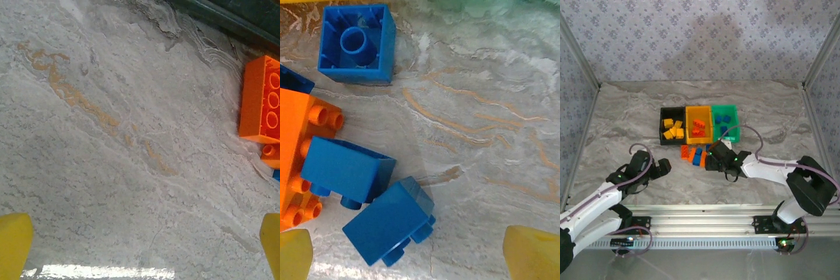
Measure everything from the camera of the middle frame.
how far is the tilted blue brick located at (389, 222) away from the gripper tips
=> ~0.4 inches
